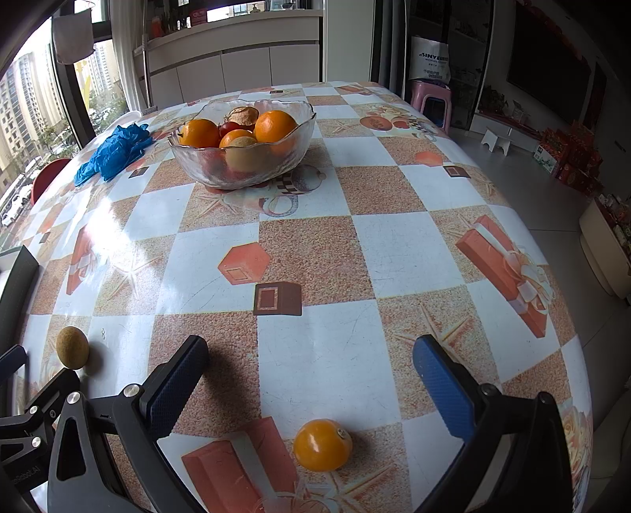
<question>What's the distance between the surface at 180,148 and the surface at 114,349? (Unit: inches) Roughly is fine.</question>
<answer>About 6 inches.</answer>
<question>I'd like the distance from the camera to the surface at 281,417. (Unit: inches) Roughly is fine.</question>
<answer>The camera is 3 inches from the surface at 281,417.</answer>
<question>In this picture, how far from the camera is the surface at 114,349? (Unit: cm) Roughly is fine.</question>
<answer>Roughly 10 centimeters from the viewpoint.</answer>
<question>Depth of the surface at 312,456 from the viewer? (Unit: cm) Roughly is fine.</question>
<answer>Its depth is about 7 centimeters.</answer>
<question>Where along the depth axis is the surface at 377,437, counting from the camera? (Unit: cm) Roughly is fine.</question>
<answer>It's 8 centimeters away.</answer>
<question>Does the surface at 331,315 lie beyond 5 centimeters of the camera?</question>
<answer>yes</answer>
